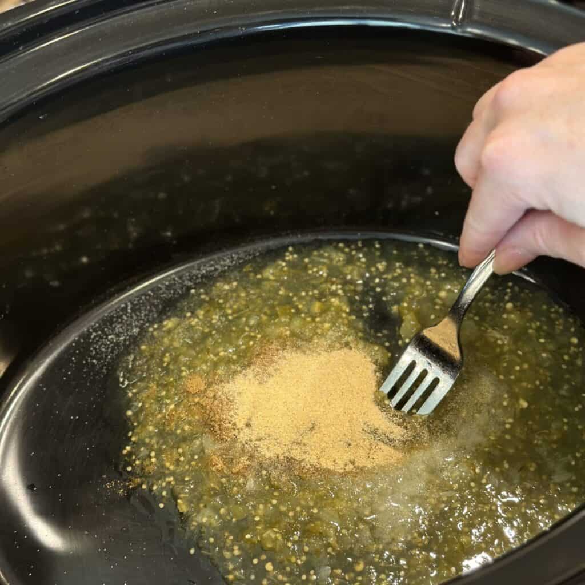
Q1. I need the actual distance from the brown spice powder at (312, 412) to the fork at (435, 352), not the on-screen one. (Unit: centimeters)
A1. 6.7 centimetres

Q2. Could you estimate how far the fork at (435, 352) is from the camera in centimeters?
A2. 49.4 centimetres

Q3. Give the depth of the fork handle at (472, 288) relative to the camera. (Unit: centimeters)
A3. 48.1 centimetres

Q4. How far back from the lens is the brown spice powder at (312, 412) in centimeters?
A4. 49.3 centimetres

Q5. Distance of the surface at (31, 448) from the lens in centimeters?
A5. 50.7 centimetres

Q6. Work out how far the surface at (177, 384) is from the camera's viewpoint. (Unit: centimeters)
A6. 51.6 centimetres

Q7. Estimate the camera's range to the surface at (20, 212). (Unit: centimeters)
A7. 50.6 centimetres

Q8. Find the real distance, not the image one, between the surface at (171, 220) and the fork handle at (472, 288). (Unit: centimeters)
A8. 18.0 centimetres

